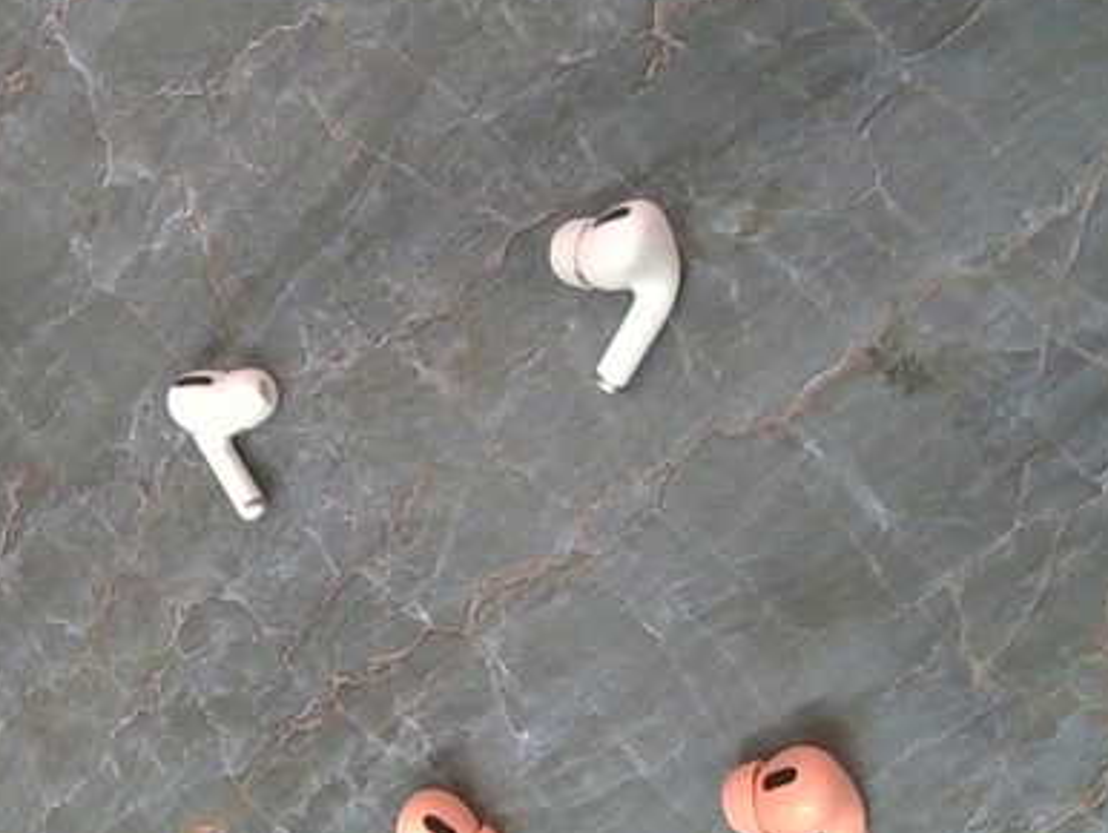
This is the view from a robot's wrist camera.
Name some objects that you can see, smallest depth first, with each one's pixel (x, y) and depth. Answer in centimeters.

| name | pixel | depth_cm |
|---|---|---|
| white wireless earbud | [630, 245] | 18.8 |
| white wireless earbud | [213, 406] | 23.3 |

